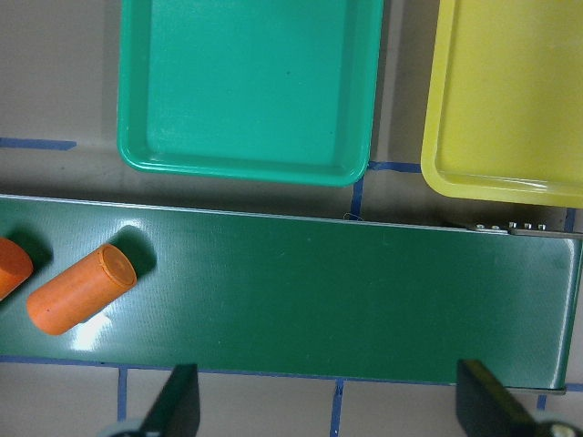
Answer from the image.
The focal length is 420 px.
**Would you say the spot at pixel 56,326 or the spot at pixel 363,183 is farther from the camera?
a) the spot at pixel 363,183 b) the spot at pixel 56,326**
a

**Depth to the spot at pixel 5,69, please.
a) 1088 millimetres b) 434 millimetres c) 1722 millimetres d) 687 millimetres**
b

**How far away does the spot at pixel 32,120 sit from the point where this was shot?
a) 137 millimetres b) 791 millimetres c) 246 millimetres d) 441 millimetres**
d

**the camera and the spot at pixel 49,277 more than 300 millimetres apart?
a) Yes b) No**
a

**Work out how far the spot at pixel 509,227 is from the camera's viewpoint.
a) 202 millimetres b) 400 millimetres c) 790 millimetres**
b

